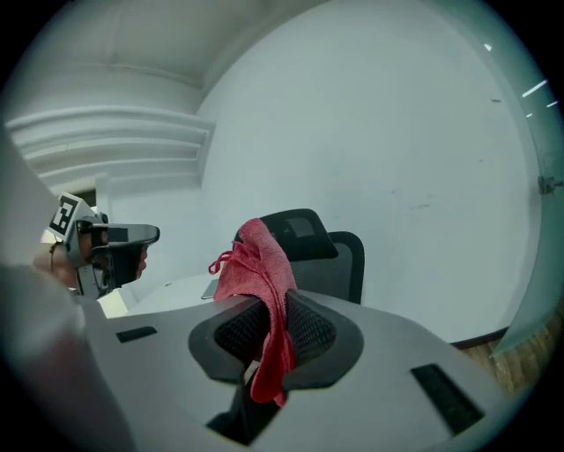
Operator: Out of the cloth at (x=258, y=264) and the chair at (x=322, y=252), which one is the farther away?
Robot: chair
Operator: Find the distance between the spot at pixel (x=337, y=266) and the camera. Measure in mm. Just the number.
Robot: 434
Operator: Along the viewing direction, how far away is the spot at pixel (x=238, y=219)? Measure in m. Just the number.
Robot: 1.047
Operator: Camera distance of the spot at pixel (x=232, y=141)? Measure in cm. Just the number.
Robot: 92.2
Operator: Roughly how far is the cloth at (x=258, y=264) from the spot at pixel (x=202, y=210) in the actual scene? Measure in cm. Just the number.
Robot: 147.5
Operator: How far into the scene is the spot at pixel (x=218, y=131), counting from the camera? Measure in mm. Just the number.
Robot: 985
